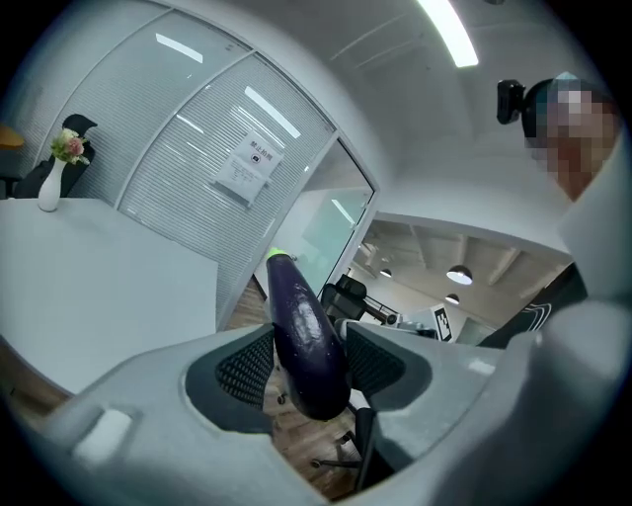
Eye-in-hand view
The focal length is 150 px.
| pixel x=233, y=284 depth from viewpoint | 1147 millimetres |
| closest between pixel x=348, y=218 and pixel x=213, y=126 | Pixel x=213, y=126 |
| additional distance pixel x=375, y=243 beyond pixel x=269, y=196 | 4618 millimetres |
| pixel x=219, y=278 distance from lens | 1068 millimetres |
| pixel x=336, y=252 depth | 1945 millimetres |
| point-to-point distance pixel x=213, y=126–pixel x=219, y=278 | 1162 millimetres |
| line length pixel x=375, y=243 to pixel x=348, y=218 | 4222 millimetres |
